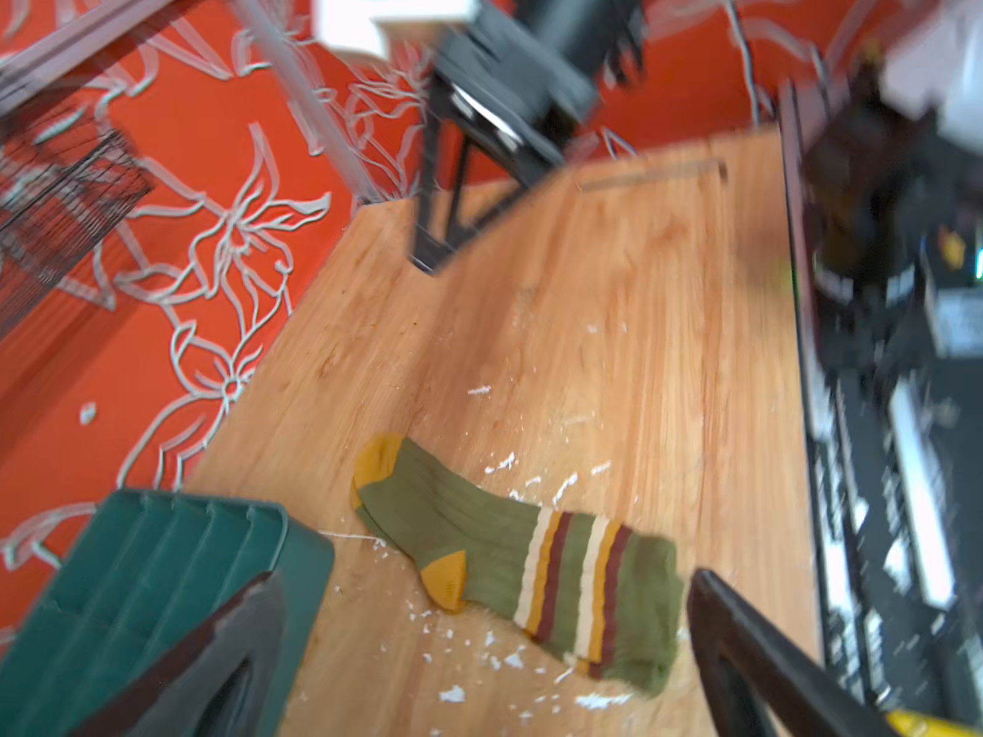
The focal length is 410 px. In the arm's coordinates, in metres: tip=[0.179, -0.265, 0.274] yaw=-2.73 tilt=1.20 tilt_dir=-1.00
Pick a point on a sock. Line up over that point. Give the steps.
Sock: pixel (580, 579)
Spot straight below the gripper: (631, 683)
Offset right in the image: about -0.022 m
Offset up in the image: about 0.061 m
Image right, in the arm's axes = (cos(yaw), sin(yaw)) = (cos(-2.73), sin(-2.73)) = (-0.916, -0.400)
Image up, in the arm's axes = (-sin(yaw), cos(yaw)) = (0.400, -0.916)
Move = offset right * image right + offset up * image up = -0.022 * (-0.916, -0.400) + 0.061 * (0.400, -0.916) = (0.045, -0.047) m
Target = tip + move = (0.179, -0.265) + (0.045, -0.047) = (0.224, -0.312) m
Distance to move = sqrt(0.045^2 + (-0.047)^2) = 0.065 m
Lined up before moving (within 0.02 m)? 0.065 >= 0.02, so no
